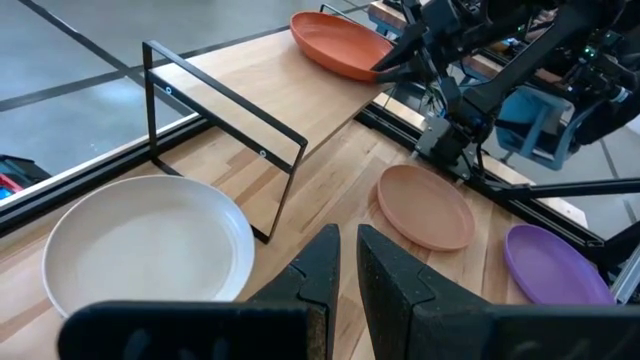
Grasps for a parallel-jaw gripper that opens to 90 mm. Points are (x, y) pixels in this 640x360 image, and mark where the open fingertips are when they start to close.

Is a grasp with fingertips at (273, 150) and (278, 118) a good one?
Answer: No

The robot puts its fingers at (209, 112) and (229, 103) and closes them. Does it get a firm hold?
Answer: Yes

